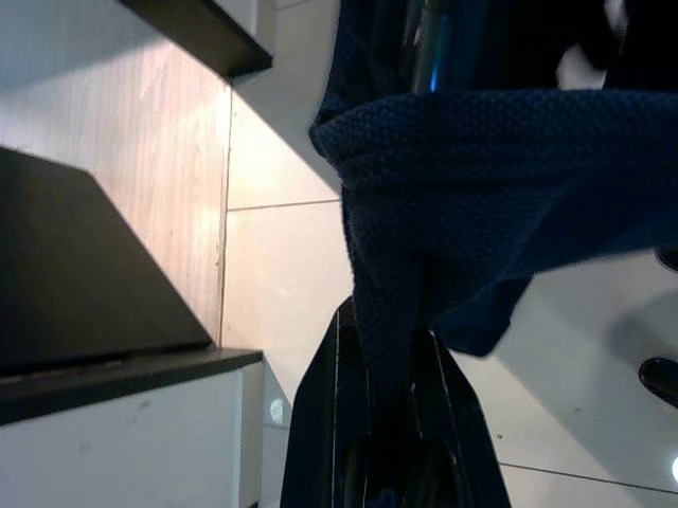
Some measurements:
dist the spot at pixel (x=261, y=404) to the spot at pixel (x=363, y=277) (cm): 96.5
dist the spot at pixel (x=412, y=374) to the spot at pixel (x=616, y=144) (cm): 4.7
dist the spot at pixel (x=435, y=421) to the spot at pixel (x=196, y=234) (cm): 104.5
the spot at pixel (x=435, y=421) distance to camera (cm): 6.7
depth separation the spot at pixel (x=363, y=277) to the spot at pixel (x=261, y=404) (cm): 88.5
range to the spot at pixel (x=536, y=209) (cm): 6.4
distant one of the spot at pixel (x=196, y=234), the spot at pixel (x=616, y=144): spot at pixel (x=196, y=234)
the spot at pixel (x=412, y=374) distance from lens (cm): 7.2
